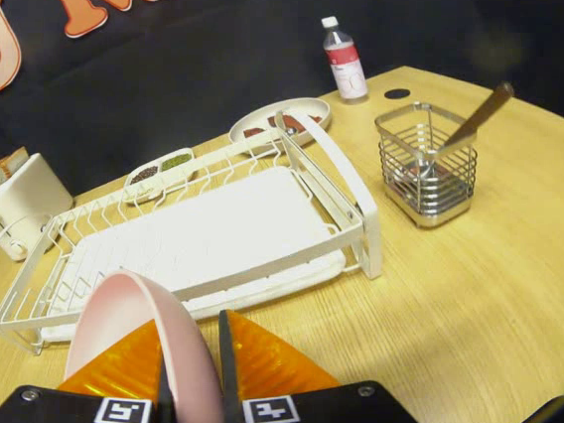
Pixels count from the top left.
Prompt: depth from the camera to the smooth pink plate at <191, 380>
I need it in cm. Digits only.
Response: 8.7

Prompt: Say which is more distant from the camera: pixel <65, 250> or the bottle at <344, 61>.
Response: bottle at <344, 61>

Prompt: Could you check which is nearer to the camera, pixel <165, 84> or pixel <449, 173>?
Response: pixel <449, 173>

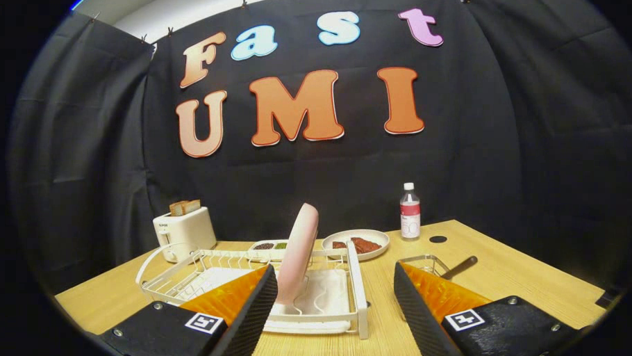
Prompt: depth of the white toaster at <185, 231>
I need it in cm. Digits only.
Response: 55.5

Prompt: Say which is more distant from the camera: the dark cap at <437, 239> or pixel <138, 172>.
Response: pixel <138, 172>

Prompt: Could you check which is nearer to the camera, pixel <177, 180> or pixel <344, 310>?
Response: pixel <344, 310>

